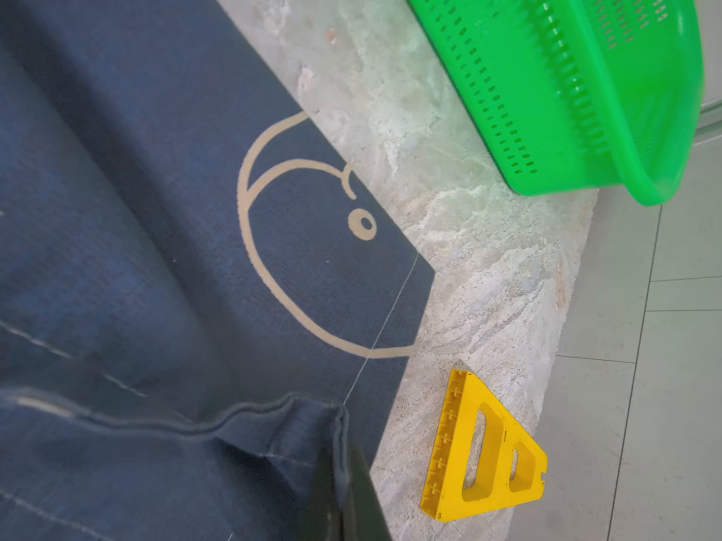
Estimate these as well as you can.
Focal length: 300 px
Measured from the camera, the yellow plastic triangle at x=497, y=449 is 24 cm away.
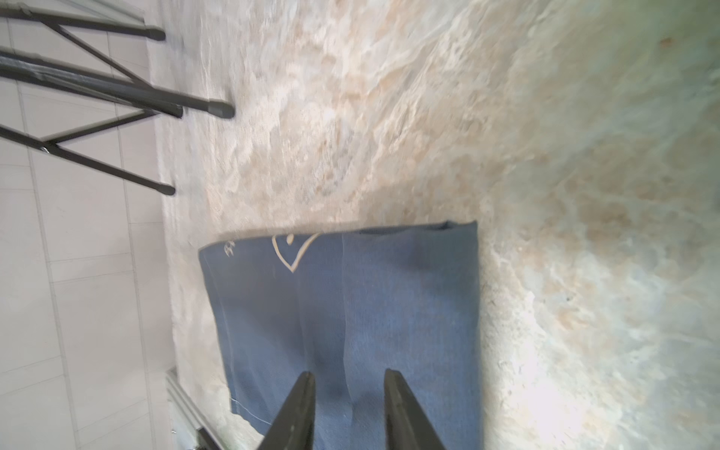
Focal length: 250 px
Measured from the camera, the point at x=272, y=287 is 28 cm away.
